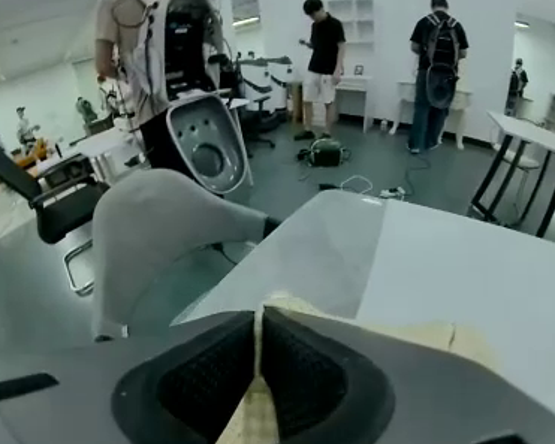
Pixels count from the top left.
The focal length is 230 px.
Prompt: Give me the range from the camera to pixel 361,11. Tell me briefly.
Response: Close to 232.4 cm.

Prompt: Estimate the camera's range to pixel 222,301. Answer in a sentence.
Response: That's 31.0 cm.

Prompt: So how far away from us is pixel 207,272 in this picture? Answer in a sentence.
Response: I'd say 129.4 cm.

Prompt: camera distance: pixel 178,2 less than pixel 177,41?
Response: yes

Prompt: What's the additional depth of pixel 356,105 compared with pixel 350,230? Tell me briefly.
Response: Estimated 300.0 cm.

Prompt: Measure how far pixel 177,41 and pixel 207,272 are from each other. Answer in a sentence.
Response: It's about 119.1 cm.

Prompt: How long would a straight line from pixel 361,11 to pixel 350,230 be? Tell me briefly.
Response: About 367.6 cm, straight-line.

